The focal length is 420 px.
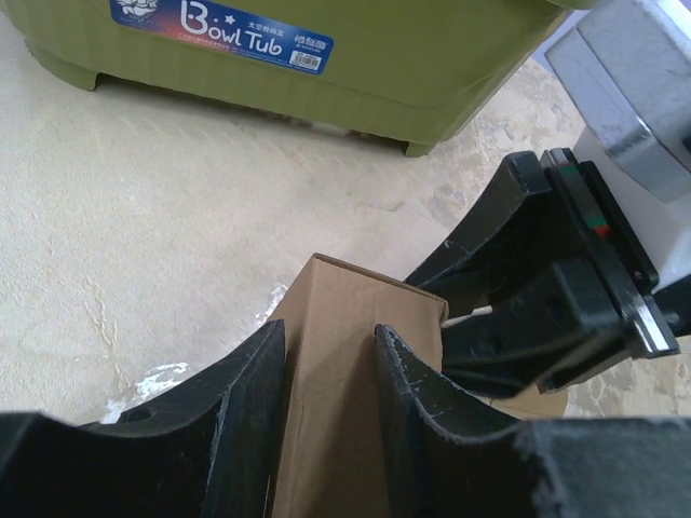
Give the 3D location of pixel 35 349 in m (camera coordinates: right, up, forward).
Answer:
(-0.149, -0.041, 0.195)

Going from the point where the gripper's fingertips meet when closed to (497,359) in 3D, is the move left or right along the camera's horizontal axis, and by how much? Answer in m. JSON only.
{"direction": "right", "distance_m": 0.061}

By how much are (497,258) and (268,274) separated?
0.464 feet

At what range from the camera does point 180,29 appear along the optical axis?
0.233 m

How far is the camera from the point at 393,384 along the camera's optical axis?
9.1cm

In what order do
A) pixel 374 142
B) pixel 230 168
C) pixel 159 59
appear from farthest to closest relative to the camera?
1. pixel 374 142
2. pixel 230 168
3. pixel 159 59

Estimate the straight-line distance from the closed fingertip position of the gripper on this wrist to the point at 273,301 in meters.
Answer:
0.113

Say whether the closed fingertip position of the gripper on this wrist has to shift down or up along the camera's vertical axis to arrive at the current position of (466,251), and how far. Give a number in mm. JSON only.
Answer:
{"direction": "up", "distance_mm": 29}

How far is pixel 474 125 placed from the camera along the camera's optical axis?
437mm

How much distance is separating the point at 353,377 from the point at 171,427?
0.084m

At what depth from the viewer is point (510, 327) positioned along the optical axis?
150mm

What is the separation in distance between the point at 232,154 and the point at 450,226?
17.9cm

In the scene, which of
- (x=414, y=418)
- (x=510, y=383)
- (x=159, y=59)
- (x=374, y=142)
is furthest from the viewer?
(x=374, y=142)

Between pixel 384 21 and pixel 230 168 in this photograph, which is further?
pixel 230 168

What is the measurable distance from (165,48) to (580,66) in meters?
0.229

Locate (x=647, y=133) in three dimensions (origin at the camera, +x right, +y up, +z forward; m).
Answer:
(0.065, 0.028, 0.091)

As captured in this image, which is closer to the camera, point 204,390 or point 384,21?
point 204,390

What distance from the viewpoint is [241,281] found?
0.252 m

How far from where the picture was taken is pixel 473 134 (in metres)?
0.429

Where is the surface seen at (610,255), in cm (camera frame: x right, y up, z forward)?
(8.2, 0.2, 13.2)

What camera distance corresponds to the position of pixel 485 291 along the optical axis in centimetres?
20.3

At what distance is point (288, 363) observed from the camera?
138 mm

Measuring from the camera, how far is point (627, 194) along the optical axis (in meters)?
0.137

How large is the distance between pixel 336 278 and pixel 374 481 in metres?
0.068

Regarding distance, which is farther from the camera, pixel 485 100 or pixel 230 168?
pixel 485 100

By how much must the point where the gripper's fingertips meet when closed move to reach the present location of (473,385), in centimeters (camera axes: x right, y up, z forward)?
(6.4, -3.2, 4.4)
